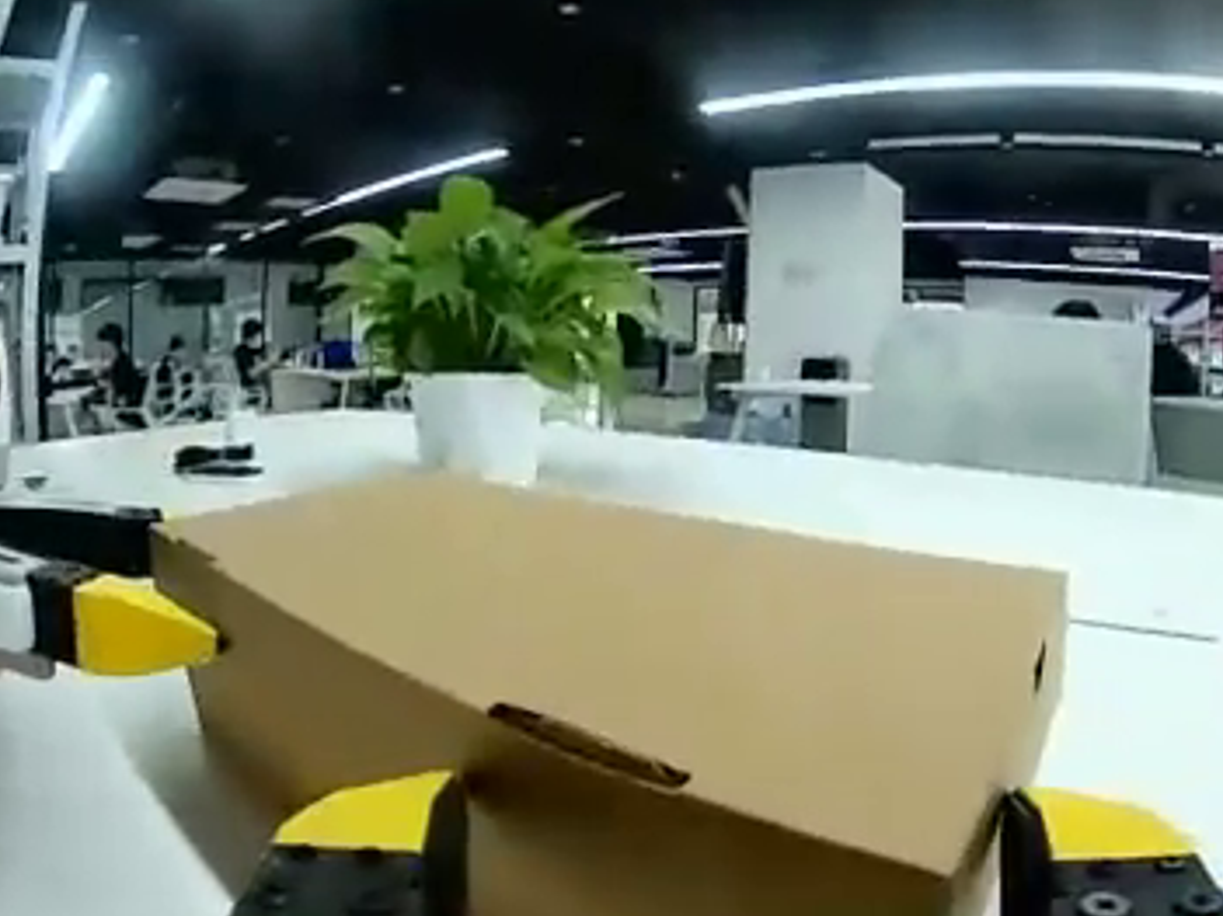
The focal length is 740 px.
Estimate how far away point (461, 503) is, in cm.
23.5
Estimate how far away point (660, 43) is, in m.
3.41
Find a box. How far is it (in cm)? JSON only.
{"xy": [653, 698], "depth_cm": 11.8}
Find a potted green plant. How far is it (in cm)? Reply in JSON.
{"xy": [472, 332], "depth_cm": 70.9}
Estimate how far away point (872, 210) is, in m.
5.72
